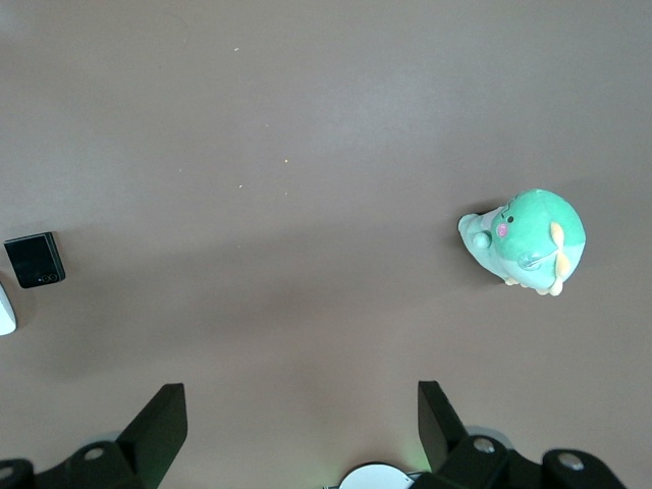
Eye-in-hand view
Measured across, the phone comes to 7.5 cm.
